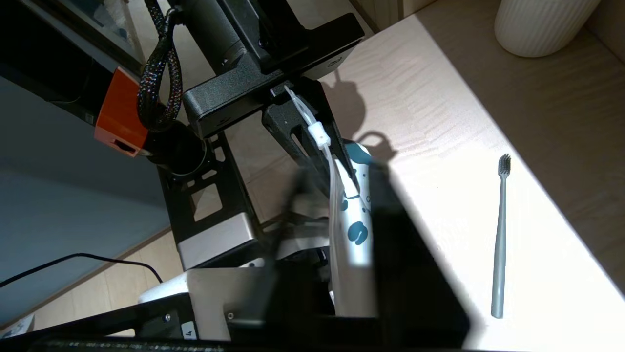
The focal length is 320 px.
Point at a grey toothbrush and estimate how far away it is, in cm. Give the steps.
Location: (499, 234)
Edges: (497, 318), (505, 154)
Size in pixels = sqrt((505 - 497)^2 + (318 - 154)^2) = 164 px
True size ≈ 17.9 cm
Depth = focal length * true size / size in pixels = 320 * 17.9 / 164 = 34.9 cm
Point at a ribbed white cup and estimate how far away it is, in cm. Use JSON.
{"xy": [537, 24], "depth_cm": 34.9}
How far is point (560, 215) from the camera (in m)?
0.34
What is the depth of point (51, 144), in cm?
81.8
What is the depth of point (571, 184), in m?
0.34
